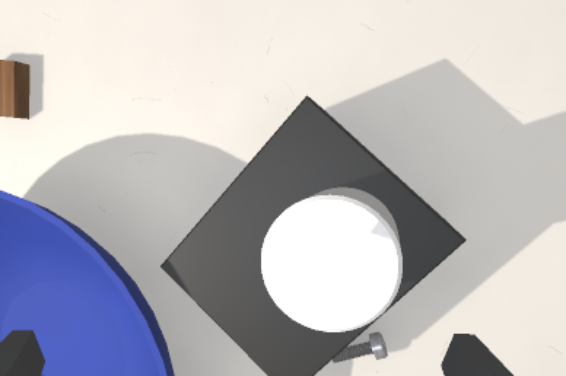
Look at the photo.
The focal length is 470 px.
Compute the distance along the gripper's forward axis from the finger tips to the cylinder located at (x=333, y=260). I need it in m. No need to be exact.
0.04m
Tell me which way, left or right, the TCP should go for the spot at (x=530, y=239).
right
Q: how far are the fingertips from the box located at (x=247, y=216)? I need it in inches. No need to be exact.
4in
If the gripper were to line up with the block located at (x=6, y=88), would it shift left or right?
left
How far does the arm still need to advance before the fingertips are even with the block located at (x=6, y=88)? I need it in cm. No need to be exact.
17cm
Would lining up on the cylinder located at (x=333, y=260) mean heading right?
yes
